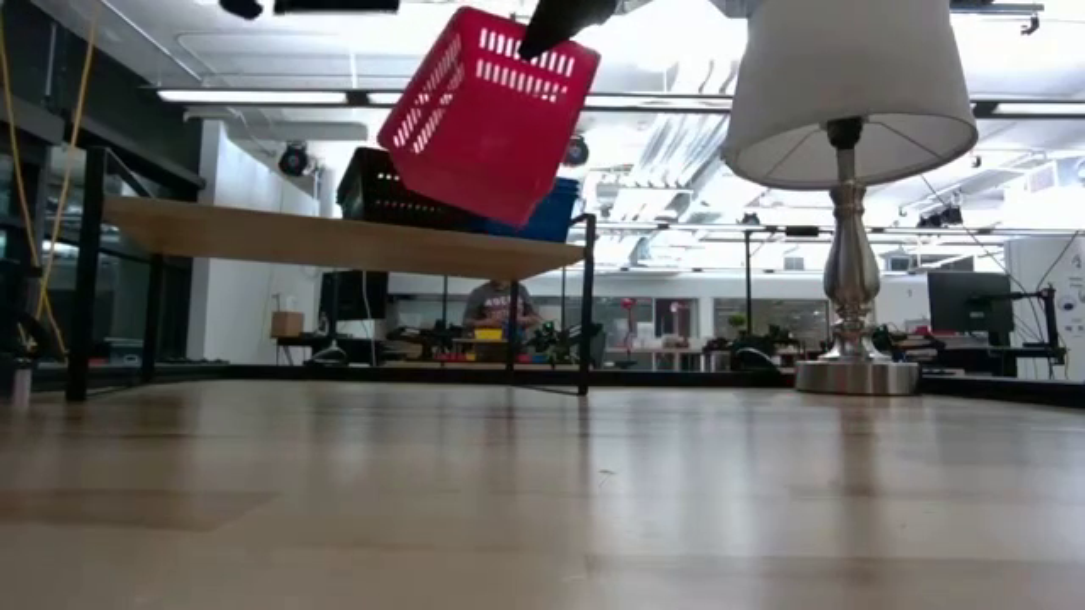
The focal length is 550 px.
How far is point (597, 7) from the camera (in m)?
0.310
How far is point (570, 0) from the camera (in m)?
0.311
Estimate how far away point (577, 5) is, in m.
0.312
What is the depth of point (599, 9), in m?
0.310
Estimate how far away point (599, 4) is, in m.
0.309
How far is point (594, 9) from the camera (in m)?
0.311
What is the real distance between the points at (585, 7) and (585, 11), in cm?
0.2
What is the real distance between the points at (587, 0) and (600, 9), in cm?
0.9
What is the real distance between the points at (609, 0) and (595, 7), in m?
0.008
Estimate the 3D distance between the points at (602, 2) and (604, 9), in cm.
0.4
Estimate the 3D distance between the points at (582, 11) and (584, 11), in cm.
0.1
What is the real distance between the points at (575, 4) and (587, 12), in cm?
0.8
